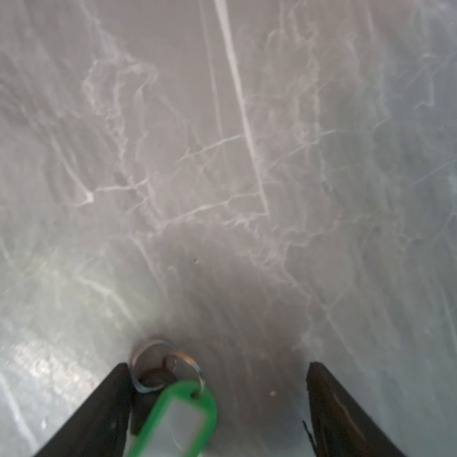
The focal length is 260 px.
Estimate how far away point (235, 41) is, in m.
0.111
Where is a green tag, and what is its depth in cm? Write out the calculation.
Position in the image: (178, 427)
Endpoints: (147, 418), (202, 448)
Span in the image = √((202 − 147)² + (448 − 418)²) = 63 px
True span ≈ 2.2 cm
Distance from the camera = focal length × true span / span in the image = 260 × 2.2 / 63 = 9.1 cm
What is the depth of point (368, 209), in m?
0.110
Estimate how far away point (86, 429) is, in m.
0.066
